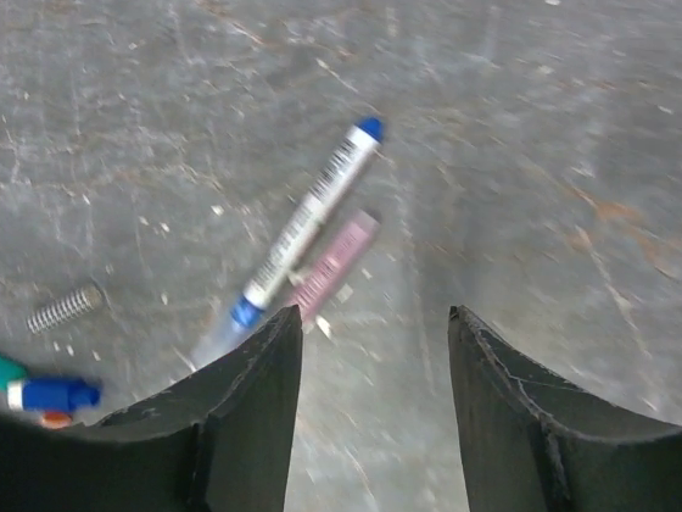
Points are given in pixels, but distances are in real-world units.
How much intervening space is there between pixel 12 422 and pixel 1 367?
0.264 metres

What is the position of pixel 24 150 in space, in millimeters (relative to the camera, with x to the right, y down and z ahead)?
(-147, -49, 256)

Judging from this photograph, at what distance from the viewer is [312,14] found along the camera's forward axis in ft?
0.737

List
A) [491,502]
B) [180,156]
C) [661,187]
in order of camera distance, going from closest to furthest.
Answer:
[491,502], [661,187], [180,156]

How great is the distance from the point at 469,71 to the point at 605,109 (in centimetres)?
5.7

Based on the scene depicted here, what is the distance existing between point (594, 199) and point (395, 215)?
0.083 metres

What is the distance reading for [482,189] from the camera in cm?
21.7

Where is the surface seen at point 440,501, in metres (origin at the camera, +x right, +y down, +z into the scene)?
(0.045, 0.109, 0.231)

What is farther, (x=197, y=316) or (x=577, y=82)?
(x=197, y=316)

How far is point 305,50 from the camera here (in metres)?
0.226

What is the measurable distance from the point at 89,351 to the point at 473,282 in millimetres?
182

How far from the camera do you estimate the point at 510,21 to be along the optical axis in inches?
8.23

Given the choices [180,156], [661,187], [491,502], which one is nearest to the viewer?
[491,502]

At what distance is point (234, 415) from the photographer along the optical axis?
0.081m

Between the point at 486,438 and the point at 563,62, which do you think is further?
the point at 563,62

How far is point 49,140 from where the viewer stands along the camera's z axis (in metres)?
0.253

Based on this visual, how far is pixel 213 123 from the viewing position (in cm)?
23.7

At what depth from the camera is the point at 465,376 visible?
0.117 metres

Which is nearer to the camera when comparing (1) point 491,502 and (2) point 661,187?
(1) point 491,502

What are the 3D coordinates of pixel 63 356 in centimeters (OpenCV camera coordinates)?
(-13.2, 4.8, 26.1)

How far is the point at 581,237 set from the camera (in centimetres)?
21.0

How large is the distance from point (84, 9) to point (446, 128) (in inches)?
6.73

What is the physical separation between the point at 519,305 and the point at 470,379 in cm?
11.8
